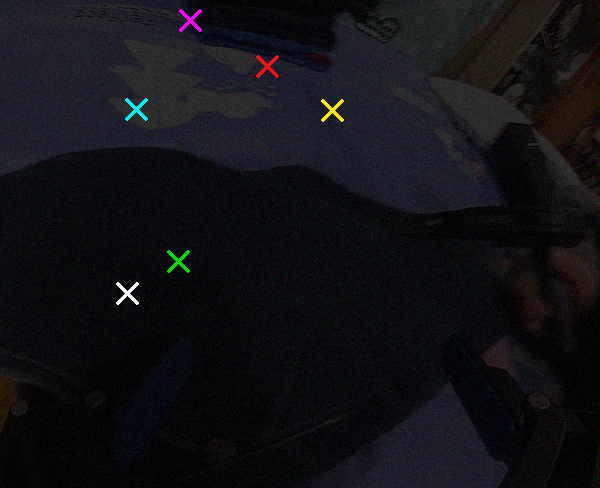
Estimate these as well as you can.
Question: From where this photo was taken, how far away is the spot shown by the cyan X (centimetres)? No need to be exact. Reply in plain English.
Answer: Somewhere near 21 centimetres.

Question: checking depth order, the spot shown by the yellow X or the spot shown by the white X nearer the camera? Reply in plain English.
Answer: The spot shown by the white X, I think.

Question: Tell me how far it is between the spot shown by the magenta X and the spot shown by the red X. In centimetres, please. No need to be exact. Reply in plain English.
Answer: Estimated: 13 centimetres.

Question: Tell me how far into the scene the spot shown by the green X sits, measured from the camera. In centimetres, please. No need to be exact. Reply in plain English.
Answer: It's roughly 12 centimetres from the lens.

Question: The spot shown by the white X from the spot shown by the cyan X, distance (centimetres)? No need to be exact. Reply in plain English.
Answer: Around 18 centimetres, point to point.

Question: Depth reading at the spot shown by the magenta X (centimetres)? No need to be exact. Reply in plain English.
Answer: 31 centimetres, roughly.

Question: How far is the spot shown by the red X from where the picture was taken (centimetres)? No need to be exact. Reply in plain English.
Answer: Approximately 36 centimetres.

